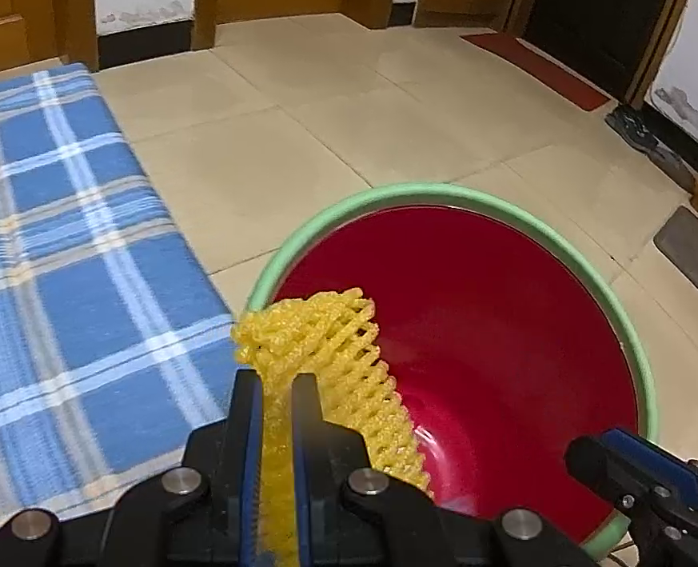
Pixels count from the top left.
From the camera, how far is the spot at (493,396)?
15.8 in.

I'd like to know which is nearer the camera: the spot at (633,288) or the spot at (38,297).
The spot at (38,297).

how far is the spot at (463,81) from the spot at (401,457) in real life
76.4 in.

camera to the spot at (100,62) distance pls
52.5 in.

